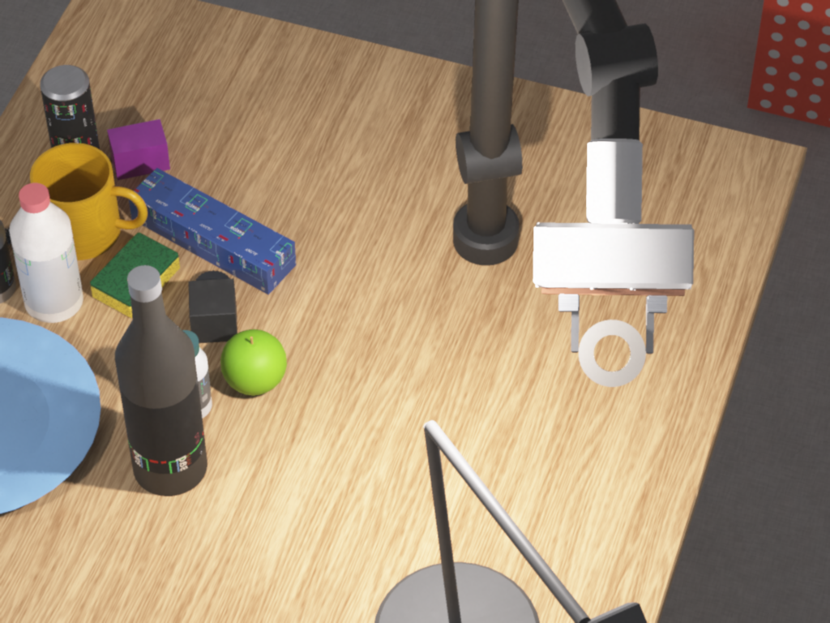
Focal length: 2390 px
Give the depth of the sponge at (125, 260) relative to the camera.
2.56 m
Estimate, in the real 3D scene, the distance from the mug at (86, 195) to the point at (656, 89).
1.25 m
I want to know how far the block at (139, 149) is from the sponge at (125, 260).
0.15 m
camera to the point at (64, 550) distance pls
2.36 m
Depth estimate for the mug at (86, 195), please.
2.64 m
In this photo, does the block at (139, 149) lie less than 1.1 m from the point the shot was taken from? Return a boolean.
False
What's the front-to-back distance from the point at (403, 606) to the point at (656, 89), relative to the camera?
1.33 m
I want to know how far the point at (632, 300) is from the point at (403, 606).
0.46 m
